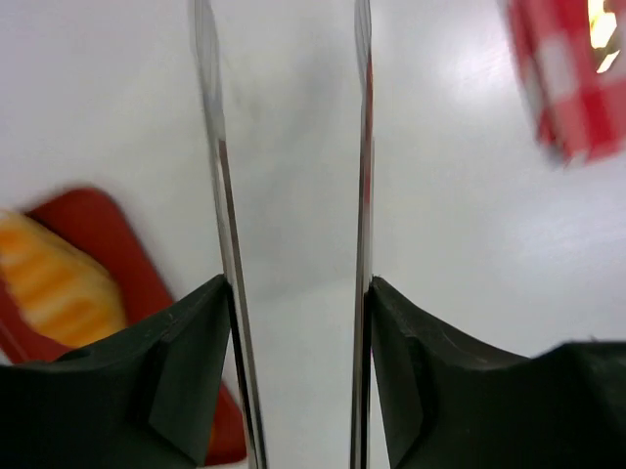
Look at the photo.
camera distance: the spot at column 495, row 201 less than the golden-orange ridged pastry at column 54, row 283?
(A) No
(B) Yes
(B) Yes
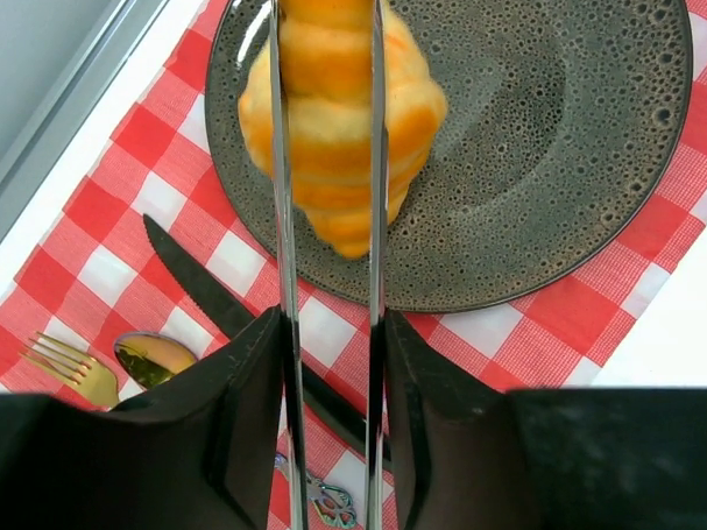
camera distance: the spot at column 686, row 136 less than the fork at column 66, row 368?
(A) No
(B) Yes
(B) Yes
